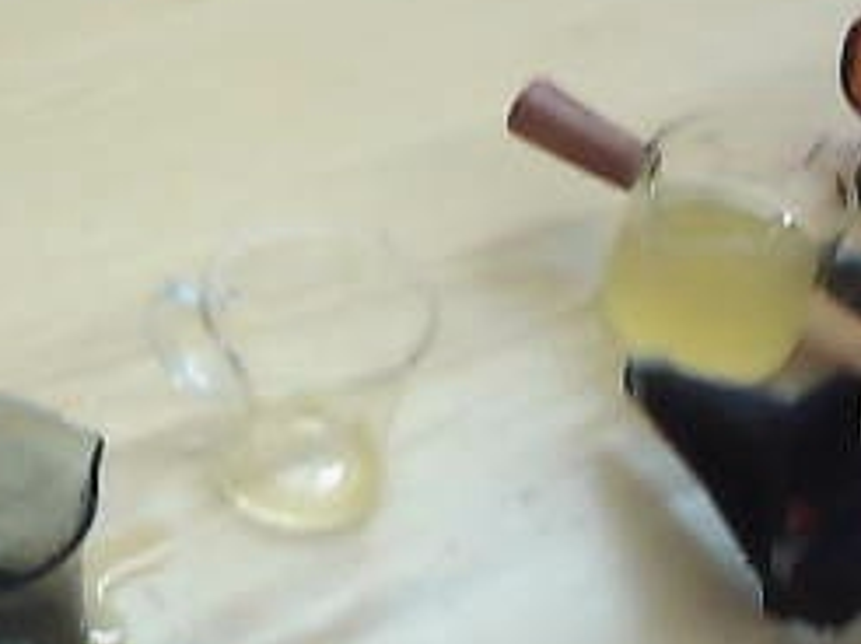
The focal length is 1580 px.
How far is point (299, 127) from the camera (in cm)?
54.0
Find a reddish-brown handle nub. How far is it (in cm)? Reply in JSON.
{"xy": [554, 120], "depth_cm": 47.9}
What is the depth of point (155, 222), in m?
0.504
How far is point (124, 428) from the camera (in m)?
0.445
